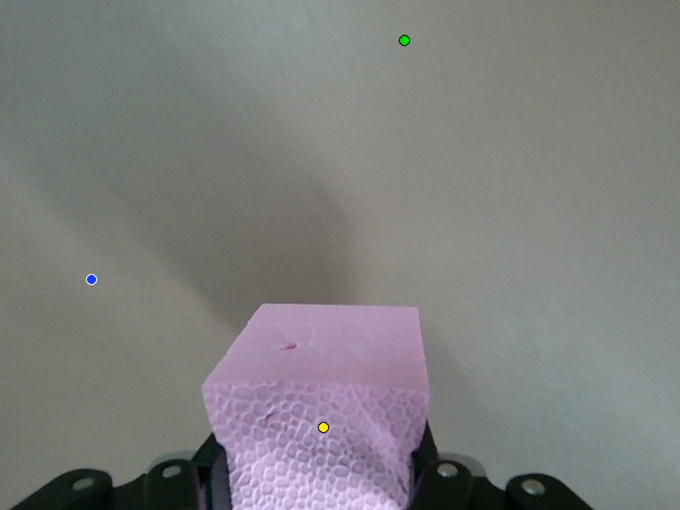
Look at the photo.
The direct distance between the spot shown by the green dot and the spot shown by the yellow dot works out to 18.3 cm.
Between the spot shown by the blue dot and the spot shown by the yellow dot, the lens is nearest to the spot shown by the yellow dot.
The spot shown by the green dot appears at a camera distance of 22.3 cm.
